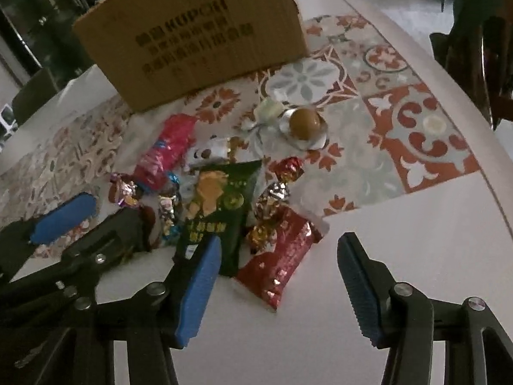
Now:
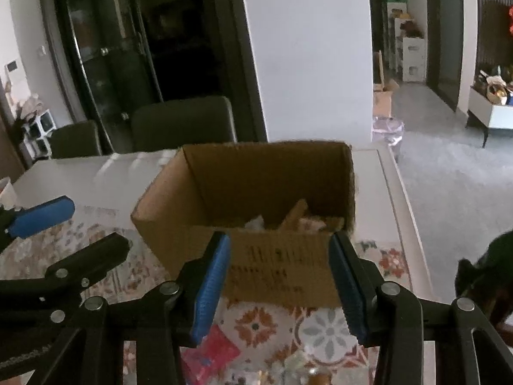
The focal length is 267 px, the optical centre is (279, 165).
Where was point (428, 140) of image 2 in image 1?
[384, 12]
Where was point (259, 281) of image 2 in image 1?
[203, 34]
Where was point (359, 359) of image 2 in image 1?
[345, 92]
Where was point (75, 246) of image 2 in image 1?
[43, 158]
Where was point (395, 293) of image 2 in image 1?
on the gripper
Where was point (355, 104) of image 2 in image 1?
out of view
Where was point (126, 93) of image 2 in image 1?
[74, 49]
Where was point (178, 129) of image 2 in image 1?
hidden
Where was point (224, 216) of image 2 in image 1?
hidden
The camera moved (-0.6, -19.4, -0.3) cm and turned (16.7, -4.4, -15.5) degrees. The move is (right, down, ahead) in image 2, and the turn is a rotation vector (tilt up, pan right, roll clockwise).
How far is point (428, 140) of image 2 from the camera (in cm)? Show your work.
Same point in image 1: (384, 12)
Lens distortion: too large to triangulate
Estimated depth: about 188.3 cm
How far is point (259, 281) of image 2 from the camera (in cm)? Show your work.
Same point in image 1: (203, 34)
Lens distortion: too large to triangulate
Estimated depth: about 26.8 cm
